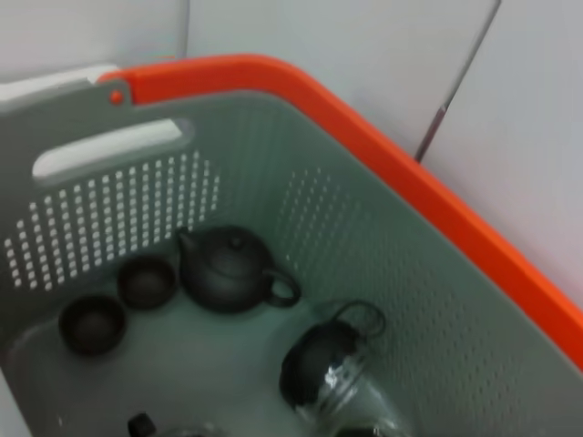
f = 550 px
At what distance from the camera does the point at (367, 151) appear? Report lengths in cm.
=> 39.7cm
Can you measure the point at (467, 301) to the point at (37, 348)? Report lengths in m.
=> 0.323m
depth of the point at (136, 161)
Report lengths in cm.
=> 40.1cm
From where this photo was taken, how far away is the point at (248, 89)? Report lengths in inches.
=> 16.6in
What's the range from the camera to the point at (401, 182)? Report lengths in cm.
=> 38.3cm
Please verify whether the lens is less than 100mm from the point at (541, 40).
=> No
